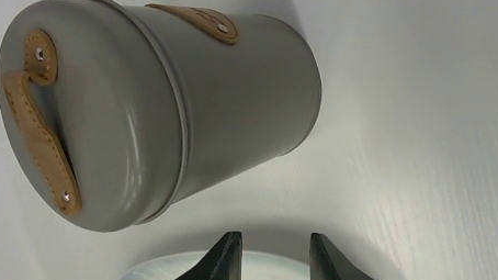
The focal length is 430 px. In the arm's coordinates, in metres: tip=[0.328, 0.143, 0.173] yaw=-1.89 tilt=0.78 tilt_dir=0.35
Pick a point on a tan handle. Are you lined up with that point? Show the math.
Tan handle: pixel (42, 143)
Going straight down, the gripper lands at: (405, 157)
Gap right in the image ≈ -0.109 m
Gap up in the image ≈ 0.028 m
Image right, in the arm's axes = (cos(yaw), sin(yaw)) = (cos(-1.89), sin(-1.89)) = (-0.314, -0.949)
Image up, in the arm's axes = (-sin(yaw), cos(yaw)) = (0.949, -0.314)
Move = gap right * image right + gap up * image up = -0.109 * (-0.314, -0.949) + 0.028 * (0.949, -0.314) = (0.061, 0.095) m
Target = tip + move = (0.328, 0.143) + (0.061, 0.095) = (0.389, 0.238) m
Length of the move = sqrt(0.061^2 + 0.095^2) = 0.113 m
Lined up (within 0.02 m)? 0.113 >= 0.02, so no
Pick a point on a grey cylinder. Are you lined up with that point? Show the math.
Grey cylinder: pixel (159, 110)
Going straight down, the gripper lands at: (405, 157)
Gap right in the image ≈ -0.056 m
Gap up in the image ≈ 0.043 m
Image right, in the arm's axes = (cos(yaw), sin(yaw)) = (cos(-1.89), sin(-1.89)) = (-0.314, -0.949)
Image up, in the arm's axes = (-sin(yaw), cos(yaw)) = (0.949, -0.314)
Move = gap right * image right + gap up * image up = -0.056 * (-0.314, -0.949) + 0.043 * (0.949, -0.314) = (0.058, 0.040) m
Target = tip + move = (0.328, 0.143) + (0.058, 0.040) = (0.386, 0.183) m
Length of the move = sqrt(0.058^2 + 0.040^2) = 0.070 m
Lined up (within 0.02 m)? 0.070 >= 0.02, so no
